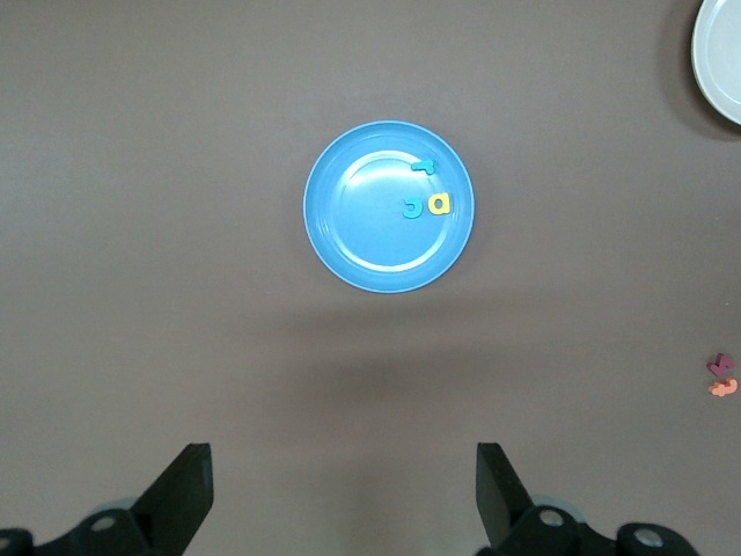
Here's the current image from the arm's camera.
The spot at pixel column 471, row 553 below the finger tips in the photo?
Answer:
Yes.
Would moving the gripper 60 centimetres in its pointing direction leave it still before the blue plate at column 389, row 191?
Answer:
No.
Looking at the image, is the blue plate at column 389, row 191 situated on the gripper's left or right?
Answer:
It's right for the blue plate at column 389, row 191.
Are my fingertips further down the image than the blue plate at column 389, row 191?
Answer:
Yes.
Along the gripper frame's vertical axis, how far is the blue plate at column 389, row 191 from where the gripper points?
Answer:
The gripper should go 13.8 centimetres up.
